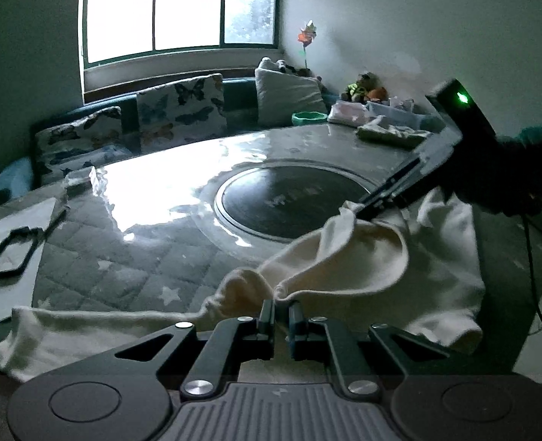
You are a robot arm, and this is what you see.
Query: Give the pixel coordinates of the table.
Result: (136, 215)
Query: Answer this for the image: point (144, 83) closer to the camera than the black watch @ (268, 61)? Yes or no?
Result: This image doesn't seem to have a black watch in it.
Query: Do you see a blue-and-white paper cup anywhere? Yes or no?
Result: No
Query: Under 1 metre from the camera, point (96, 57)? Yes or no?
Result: No
